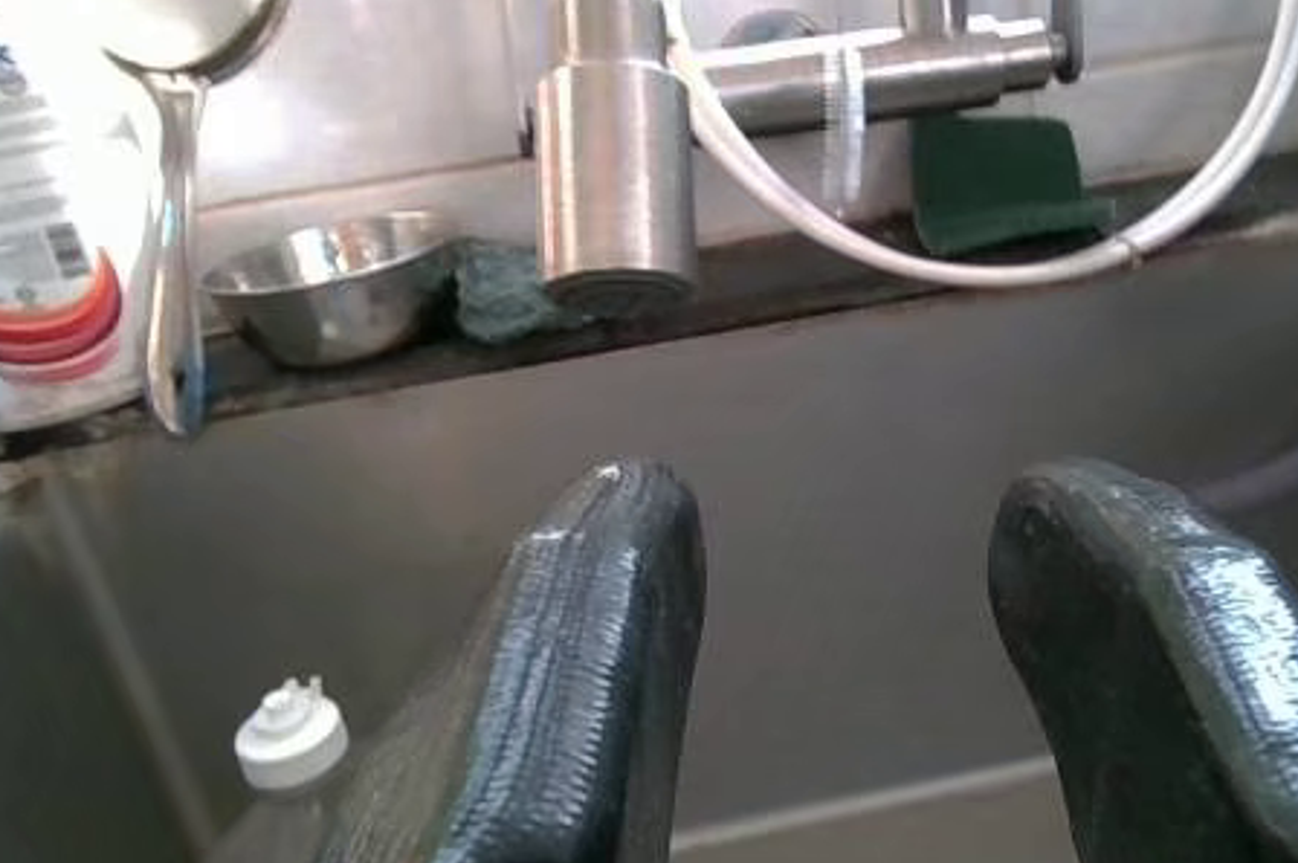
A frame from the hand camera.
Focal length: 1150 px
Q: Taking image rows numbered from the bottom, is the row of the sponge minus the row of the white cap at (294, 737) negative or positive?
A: Positive.
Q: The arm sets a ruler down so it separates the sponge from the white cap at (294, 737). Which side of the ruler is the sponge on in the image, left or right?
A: Right.
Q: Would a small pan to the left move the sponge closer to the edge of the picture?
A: Yes.
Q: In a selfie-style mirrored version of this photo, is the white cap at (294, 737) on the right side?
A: Yes.
